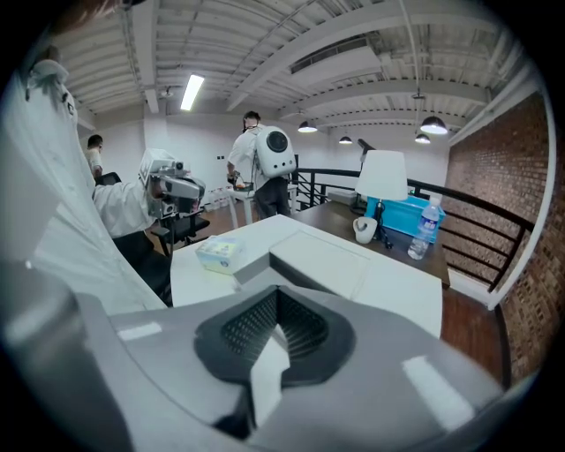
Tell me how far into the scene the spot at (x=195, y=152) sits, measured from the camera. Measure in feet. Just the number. 9.3
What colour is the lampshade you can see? The lampshade is white.
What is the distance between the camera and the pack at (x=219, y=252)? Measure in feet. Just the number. 1.1
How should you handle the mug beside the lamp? Grip it gently and keep it upright in case there is liquid inside.
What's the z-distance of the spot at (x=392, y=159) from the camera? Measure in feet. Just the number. 1.2
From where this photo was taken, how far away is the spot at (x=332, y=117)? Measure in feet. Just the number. 11.9
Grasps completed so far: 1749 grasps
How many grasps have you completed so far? 1749 grasps
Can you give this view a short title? Gripper above a white table in a loft-style room
